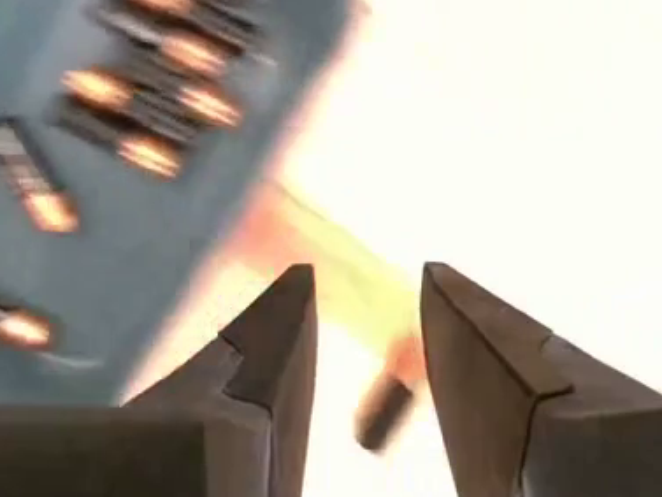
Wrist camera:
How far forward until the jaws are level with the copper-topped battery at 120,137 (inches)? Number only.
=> 4.4
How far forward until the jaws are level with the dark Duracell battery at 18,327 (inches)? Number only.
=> 3.6
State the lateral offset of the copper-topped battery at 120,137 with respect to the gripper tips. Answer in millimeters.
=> left: 82
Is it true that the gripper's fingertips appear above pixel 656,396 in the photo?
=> yes
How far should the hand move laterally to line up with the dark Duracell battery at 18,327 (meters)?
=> left: 0.124
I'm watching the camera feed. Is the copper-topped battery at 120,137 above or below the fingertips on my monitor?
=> above
